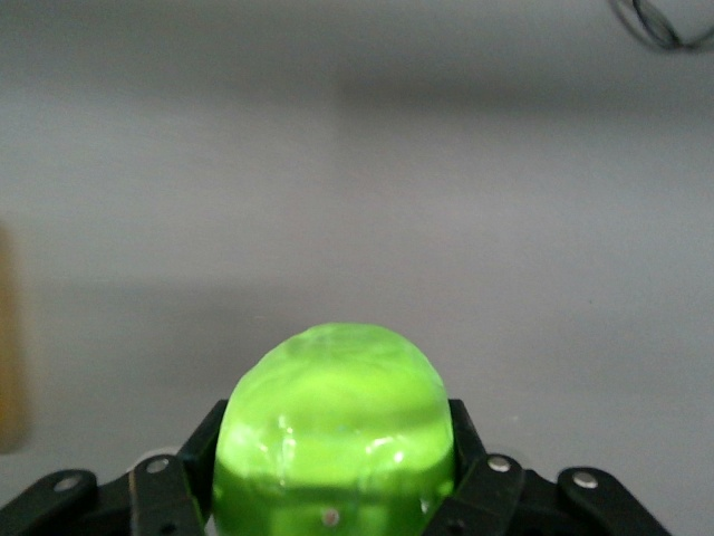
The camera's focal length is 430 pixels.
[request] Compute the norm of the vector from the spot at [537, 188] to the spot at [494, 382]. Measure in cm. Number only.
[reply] 20.2
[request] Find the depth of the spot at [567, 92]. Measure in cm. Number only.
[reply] 40.5
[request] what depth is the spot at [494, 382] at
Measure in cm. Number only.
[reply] 45.0
